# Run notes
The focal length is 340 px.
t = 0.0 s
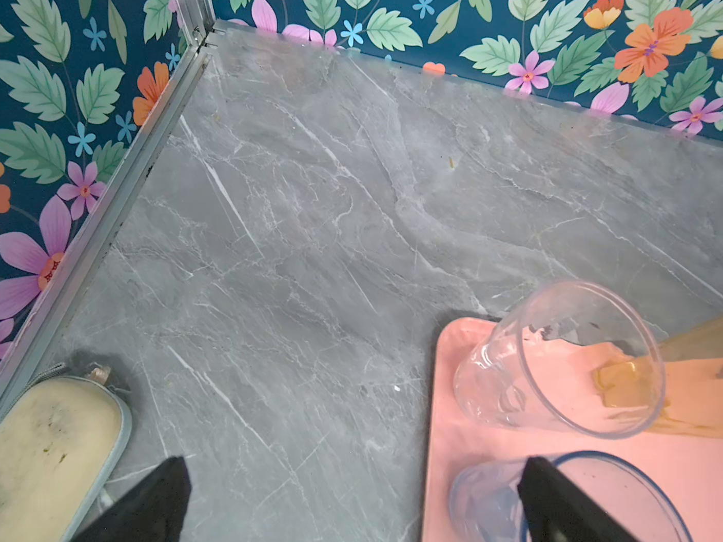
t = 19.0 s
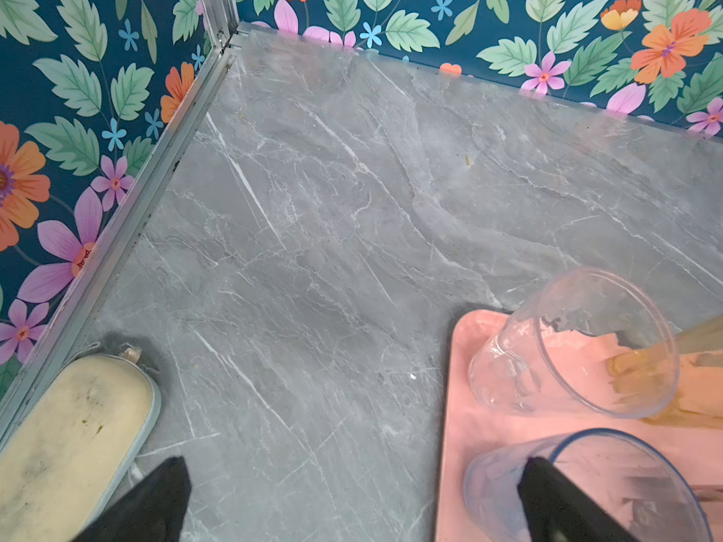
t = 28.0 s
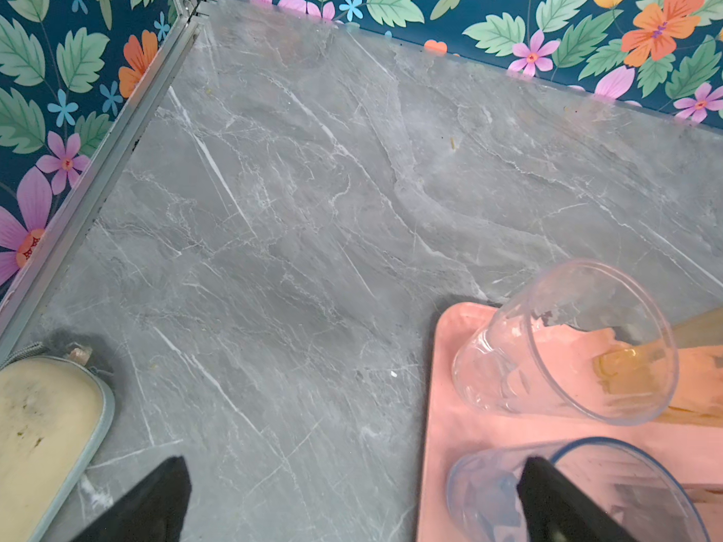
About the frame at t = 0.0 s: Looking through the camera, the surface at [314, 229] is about 36.5 cm away.
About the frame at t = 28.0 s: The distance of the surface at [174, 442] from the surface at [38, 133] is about 30.1 cm.
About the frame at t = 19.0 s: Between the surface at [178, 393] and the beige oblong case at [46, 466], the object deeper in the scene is the surface at [178, 393].
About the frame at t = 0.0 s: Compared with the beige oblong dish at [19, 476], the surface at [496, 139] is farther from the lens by 23.3 cm.
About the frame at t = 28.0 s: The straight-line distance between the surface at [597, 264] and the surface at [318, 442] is 22.5 cm.
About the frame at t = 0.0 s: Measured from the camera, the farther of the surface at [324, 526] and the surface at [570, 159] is the surface at [570, 159].
